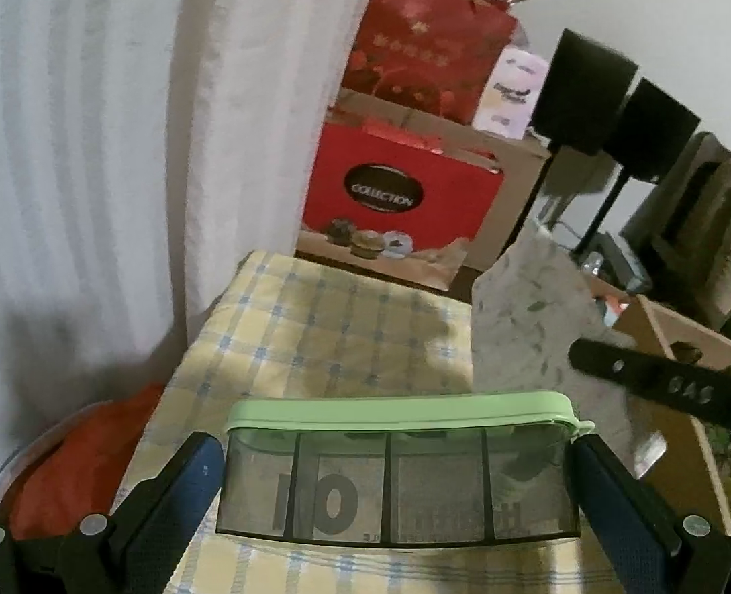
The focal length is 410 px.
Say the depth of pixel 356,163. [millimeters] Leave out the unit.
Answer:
580
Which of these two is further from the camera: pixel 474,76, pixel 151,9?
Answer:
pixel 474,76
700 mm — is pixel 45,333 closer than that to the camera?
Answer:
Yes.
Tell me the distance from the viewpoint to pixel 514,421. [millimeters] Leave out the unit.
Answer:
101
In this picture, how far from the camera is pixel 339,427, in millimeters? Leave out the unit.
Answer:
108
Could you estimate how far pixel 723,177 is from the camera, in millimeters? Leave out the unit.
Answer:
760
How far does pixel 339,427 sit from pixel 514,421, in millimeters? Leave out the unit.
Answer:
47
